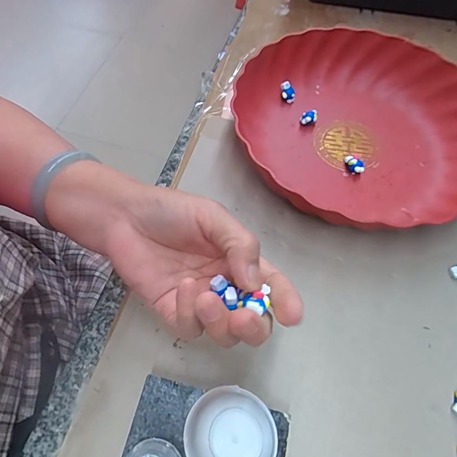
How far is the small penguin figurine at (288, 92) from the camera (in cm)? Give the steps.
Endpoints: (287, 80), (288, 104)
Actual size ≈ 2.6 cm
Size in pixels = sqrt((288 - 287)^2 + (104 - 80)^2) = 24 px
Focal length ≈ 350 px
Depth = focal length * actual size / size in pixels = 350 * 2.6 / 24 = 37.9 cm
